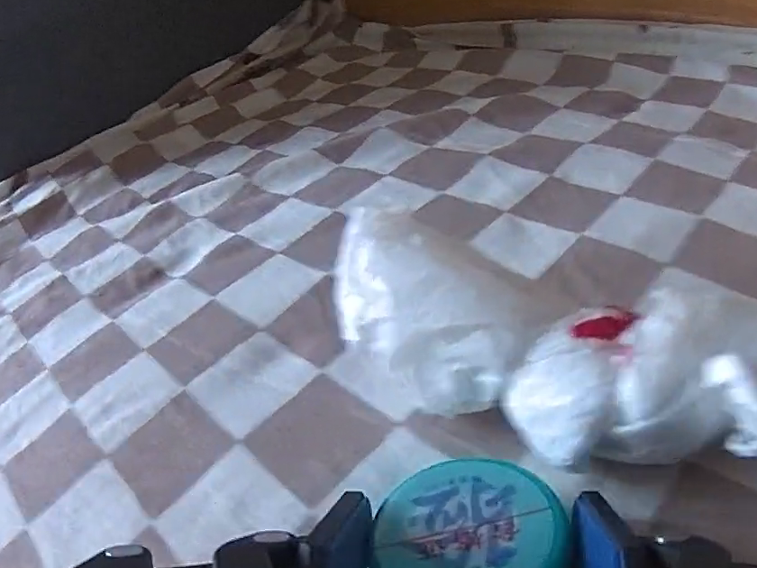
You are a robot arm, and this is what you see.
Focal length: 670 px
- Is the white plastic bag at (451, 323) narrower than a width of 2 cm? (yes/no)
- no
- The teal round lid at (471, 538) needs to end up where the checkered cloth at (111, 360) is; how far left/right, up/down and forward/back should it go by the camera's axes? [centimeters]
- left: 15.0 cm, up: 3.4 cm, forward: 11.7 cm
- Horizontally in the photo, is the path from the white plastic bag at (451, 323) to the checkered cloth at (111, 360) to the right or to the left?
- left
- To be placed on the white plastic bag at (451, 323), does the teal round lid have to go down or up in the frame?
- up
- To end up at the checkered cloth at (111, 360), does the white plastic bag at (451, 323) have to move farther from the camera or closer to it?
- farther
